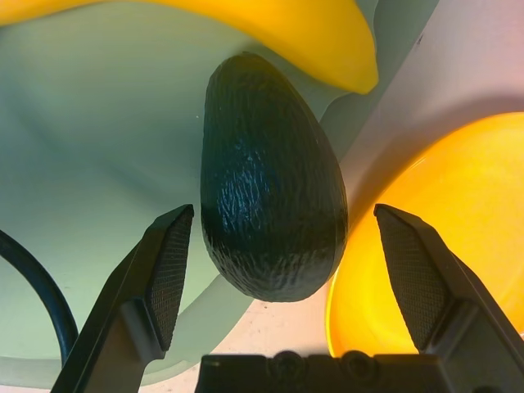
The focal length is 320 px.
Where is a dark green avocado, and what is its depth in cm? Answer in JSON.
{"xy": [273, 191], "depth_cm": 9.8}
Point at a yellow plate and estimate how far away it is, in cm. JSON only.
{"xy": [463, 186], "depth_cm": 17.9}
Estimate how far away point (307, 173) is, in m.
0.100
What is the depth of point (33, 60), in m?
0.121
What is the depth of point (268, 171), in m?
0.098
